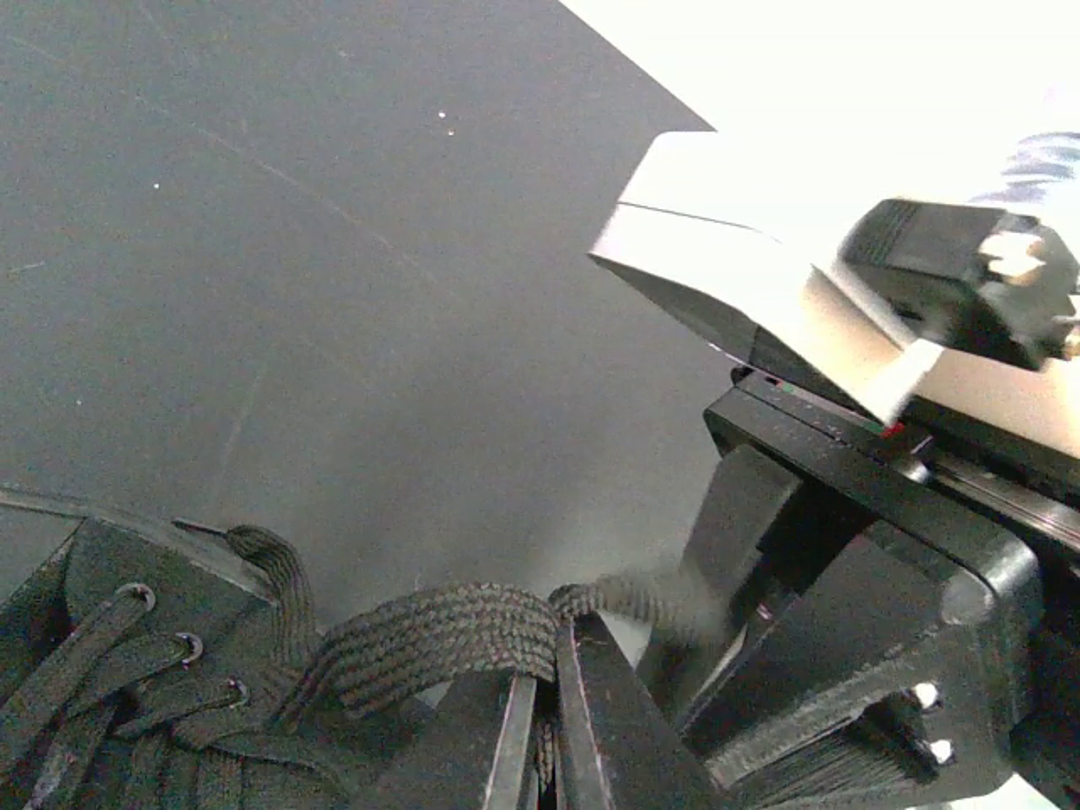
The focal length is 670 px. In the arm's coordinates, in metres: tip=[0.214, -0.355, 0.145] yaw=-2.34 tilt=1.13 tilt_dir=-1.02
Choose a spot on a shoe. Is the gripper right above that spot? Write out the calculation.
Shoe: pixel (118, 675)
Where the gripper would land: (546, 639)
Error right in the picture: about -0.058 m
Error up in the picture: about 0.007 m (measured in the arm's xy plane; from this camera angle, the point appears below the landing spot)
Picture right, in the arm's axes = (cos(yaw), sin(yaw)) = (cos(-2.34), sin(-2.34)) = (-0.696, -0.718)
Picture up, in the arm's axes = (-sin(yaw), cos(yaw)) = (0.718, -0.696)
Move = error right * picture right + error up * picture up = -0.058 * (-0.696, -0.718) + 0.007 * (0.718, -0.696) = (0.045, 0.037) m
New position = tip + move = (0.214, -0.355) + (0.045, 0.037) = (0.259, -0.318) m
Length of the move = sqrt(0.045^2 + 0.037^2) = 0.058 m
Lined up (within 0.02 m)? 0.058 >= 0.02, so no
